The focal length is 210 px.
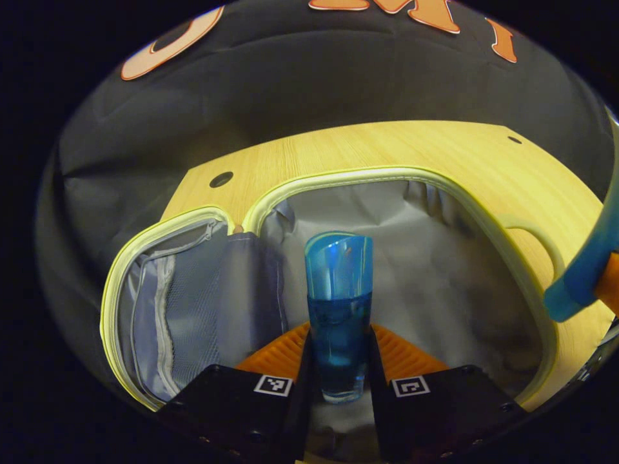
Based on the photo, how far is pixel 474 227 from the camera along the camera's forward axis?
0.15 m

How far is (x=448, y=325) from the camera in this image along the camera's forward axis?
14.2 cm

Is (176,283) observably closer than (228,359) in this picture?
No

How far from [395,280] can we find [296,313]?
0.344 feet

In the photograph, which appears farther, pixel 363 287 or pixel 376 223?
pixel 376 223

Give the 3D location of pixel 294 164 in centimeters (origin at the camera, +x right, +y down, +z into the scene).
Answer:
(-3.3, -15.5, 39.6)

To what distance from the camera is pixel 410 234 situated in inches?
8.52

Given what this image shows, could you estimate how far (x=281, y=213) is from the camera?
0.24 metres

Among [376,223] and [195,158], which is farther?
[195,158]

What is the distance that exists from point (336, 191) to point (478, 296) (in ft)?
0.65

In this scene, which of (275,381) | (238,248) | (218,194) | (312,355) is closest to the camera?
(275,381)

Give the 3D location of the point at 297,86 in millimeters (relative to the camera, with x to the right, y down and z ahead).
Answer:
(-43, -361, 345)

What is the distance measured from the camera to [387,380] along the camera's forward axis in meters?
0.06

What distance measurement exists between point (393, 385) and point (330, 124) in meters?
0.56

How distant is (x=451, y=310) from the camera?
0.15 m

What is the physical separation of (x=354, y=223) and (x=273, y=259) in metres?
0.11

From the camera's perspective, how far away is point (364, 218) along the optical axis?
243mm

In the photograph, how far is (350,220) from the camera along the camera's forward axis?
9.78 inches

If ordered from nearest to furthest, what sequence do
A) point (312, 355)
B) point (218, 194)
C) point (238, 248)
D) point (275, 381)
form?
point (275, 381)
point (312, 355)
point (238, 248)
point (218, 194)

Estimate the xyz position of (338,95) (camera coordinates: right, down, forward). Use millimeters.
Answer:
(51, -367, 383)

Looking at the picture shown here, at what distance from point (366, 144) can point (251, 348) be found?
1.472 feet

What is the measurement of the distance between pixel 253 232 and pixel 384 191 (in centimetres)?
15.1

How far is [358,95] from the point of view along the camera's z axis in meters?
0.39
